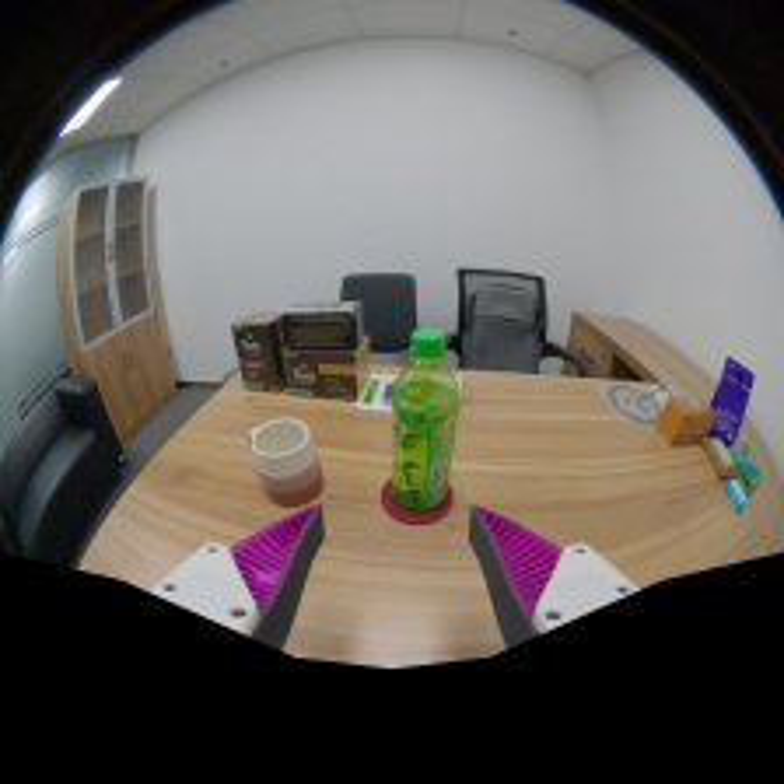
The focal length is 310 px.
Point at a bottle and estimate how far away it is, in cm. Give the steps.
Pixel: (421, 428)
Edges: (393, 420), (456, 420)
Apparent span = 456 - 393 = 63 px
Physical span ≈ 5.8 cm
Distance = focal length * physical span / apparent span = 310 * 5.8 / 63 = 28.5 cm
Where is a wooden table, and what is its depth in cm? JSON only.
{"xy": [526, 456], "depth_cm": 41.1}
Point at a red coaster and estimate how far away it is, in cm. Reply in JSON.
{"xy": [418, 516], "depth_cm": 32.7}
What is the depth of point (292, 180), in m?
1.332
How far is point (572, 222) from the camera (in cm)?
126.3
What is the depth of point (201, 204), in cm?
140.7
